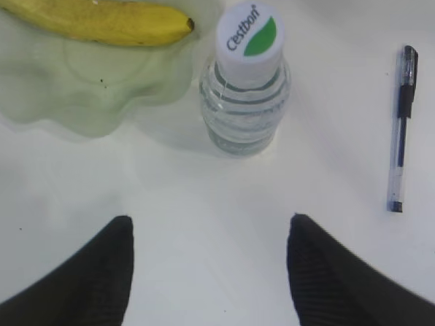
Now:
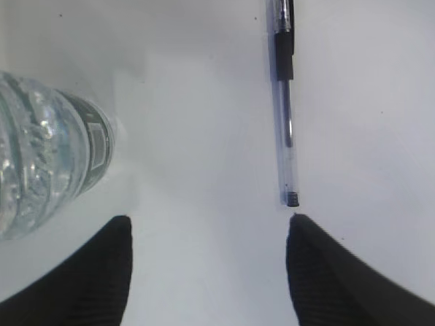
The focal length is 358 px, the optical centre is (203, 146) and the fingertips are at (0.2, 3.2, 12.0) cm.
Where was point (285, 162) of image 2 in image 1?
[395, 177]
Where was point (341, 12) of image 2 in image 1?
out of view
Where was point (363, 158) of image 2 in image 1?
out of view
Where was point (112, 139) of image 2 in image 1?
[271, 136]
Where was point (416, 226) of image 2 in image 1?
out of view
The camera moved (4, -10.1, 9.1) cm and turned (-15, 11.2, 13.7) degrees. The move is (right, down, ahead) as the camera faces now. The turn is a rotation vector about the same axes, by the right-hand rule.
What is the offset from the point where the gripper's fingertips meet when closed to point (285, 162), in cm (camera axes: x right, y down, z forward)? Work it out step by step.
In image 1: (395, 177)
Lens distortion: small
With the camera's turn undone = (395, 177) rotated by (15, -11.2, -13.7) degrees = (307, 48)
Shift in y = 48 - 162 = -114 px
Pixels from centre = 48 - 146 = -98 px
Depth = (focal length × move down - pixels from centre × move ahead) / shift = (358 × (-10.1) - (-98) × 9.1) / (-114) = (-3615.8 - (-891.8)) / (-114) = -2724 / (-114) = 23.9 cm
Right of the camera = (x - centre x) × depth / focal length = (285 - 203) × 23.9 / 358 = 5.5 cm
Down from the camera = (y - centre y) × depth / focal length = (162 - 146) × 23.9 / 358 = 1.1 cm
From the fingertips = (right, down, depth) - fingertips = (5.5, 1.1, 23.9) - (0.2, 3.2, 12.0) = (5.3, -2.1, 11.9) cm
Is that point where the fingertips would close? no
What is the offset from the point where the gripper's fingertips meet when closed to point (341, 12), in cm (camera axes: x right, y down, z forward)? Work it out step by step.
In image 1: out of view, so can't triangulate
Depth ≈ 24.2 cm
Right of the camera = (x - centre x) × depth / focal length = (341 - 203) × 24.2 / 358 = 9.3 cm
Down from the camera = (y - centre y) × depth / focal length = (12 - 146) × 24.2 / 358 = -9.1 cm
From the fingertips = (right, down, depth) - fingertips = (9.3, -9.1, 24.2) - (0.2, 3.2, 12.0) = (9.1, -12.3, 12.2) cm
Is that point where the fingertips would close? no
